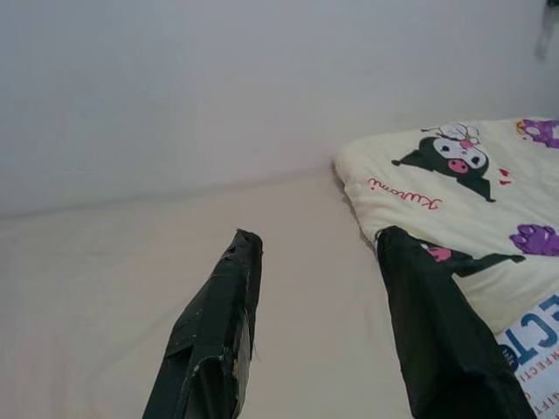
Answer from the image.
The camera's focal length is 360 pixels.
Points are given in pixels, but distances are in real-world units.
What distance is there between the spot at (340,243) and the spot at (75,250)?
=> About 584 millimetres.
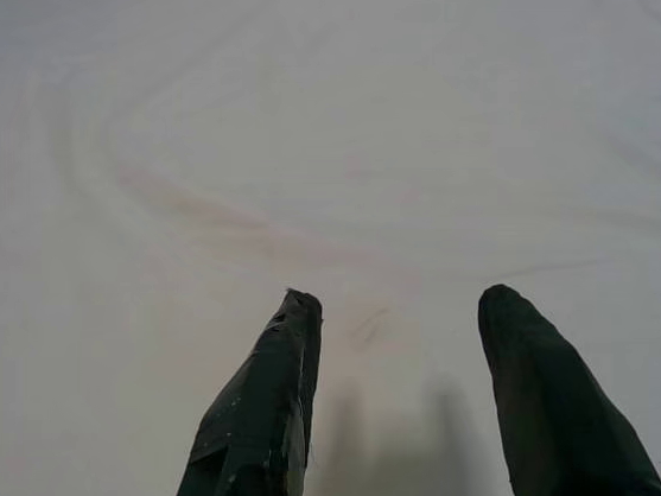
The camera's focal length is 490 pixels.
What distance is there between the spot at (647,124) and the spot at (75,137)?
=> About 418 millimetres.
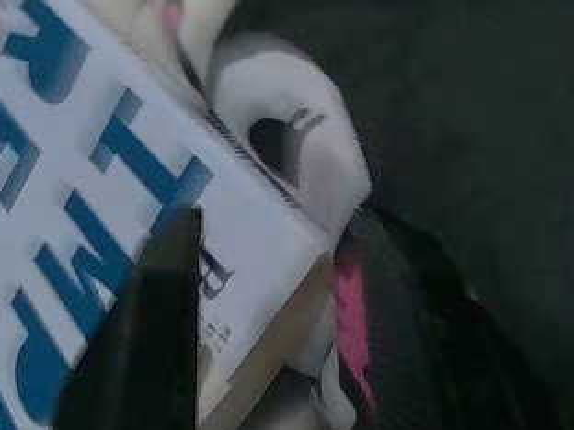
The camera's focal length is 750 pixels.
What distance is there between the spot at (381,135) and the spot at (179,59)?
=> About 79 millimetres.
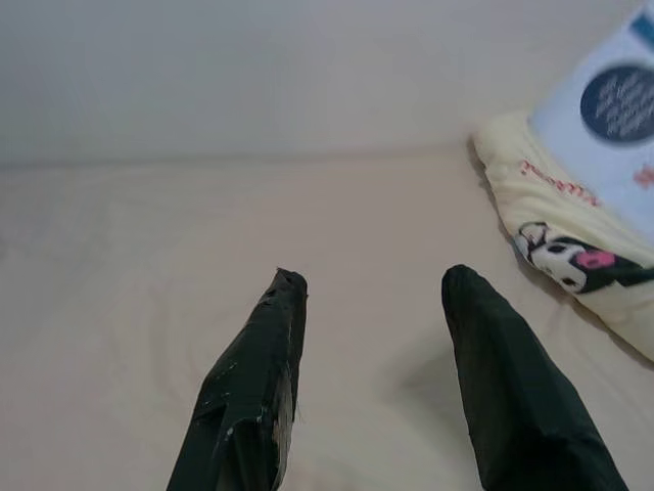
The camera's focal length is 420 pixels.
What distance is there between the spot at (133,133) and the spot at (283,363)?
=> About 957 millimetres.
